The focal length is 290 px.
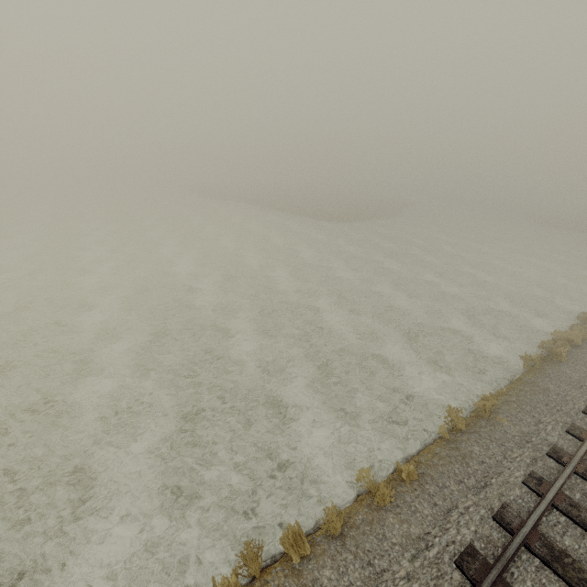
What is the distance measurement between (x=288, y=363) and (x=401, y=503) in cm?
610

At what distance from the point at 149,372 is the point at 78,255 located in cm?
1631

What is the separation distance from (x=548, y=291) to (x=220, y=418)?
2436 centimetres

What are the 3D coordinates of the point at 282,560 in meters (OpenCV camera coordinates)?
(-0.20, 5.10, 5.60)

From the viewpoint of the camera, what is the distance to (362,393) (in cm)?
1037

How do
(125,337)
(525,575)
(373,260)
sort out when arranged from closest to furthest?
(525,575)
(125,337)
(373,260)

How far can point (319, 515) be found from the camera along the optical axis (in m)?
6.66

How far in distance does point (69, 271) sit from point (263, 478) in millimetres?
18929

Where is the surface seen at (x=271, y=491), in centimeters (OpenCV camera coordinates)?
(-52, 479, 711)

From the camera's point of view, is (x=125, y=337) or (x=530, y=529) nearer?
(x=530, y=529)

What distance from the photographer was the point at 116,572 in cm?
561

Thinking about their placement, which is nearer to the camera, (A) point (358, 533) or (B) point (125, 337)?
(A) point (358, 533)

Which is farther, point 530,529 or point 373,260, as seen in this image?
point 373,260

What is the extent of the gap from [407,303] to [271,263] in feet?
33.5

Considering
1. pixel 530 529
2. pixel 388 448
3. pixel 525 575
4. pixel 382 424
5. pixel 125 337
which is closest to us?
pixel 525 575

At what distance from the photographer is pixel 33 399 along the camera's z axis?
934cm

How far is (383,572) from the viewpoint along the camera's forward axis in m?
5.19

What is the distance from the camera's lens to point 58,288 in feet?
54.4

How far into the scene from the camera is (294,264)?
22.6 m

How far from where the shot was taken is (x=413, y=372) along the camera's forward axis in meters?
11.6

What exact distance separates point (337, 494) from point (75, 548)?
5.60 meters
